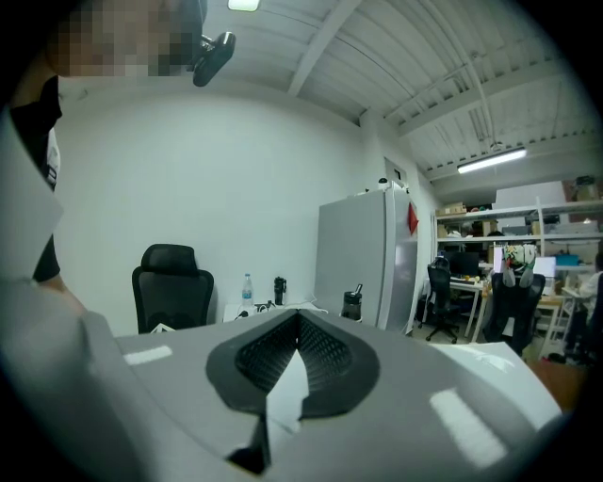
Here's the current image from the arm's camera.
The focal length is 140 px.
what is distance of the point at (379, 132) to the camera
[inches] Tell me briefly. Depth: 49.1 inches.
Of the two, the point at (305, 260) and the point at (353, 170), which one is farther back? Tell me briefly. Looks like the point at (353, 170).
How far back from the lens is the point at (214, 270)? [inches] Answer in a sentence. Its depth is about 32.9 inches.
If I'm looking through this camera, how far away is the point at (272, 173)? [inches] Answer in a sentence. It's roughly 39.4 inches from the lens.
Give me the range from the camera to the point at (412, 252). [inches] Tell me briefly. Somewhere near 29.2 inches.
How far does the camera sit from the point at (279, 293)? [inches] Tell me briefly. 37.1 inches from the camera.
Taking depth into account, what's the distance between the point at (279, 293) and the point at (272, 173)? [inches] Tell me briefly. Roughly 34.4 inches in a straight line.
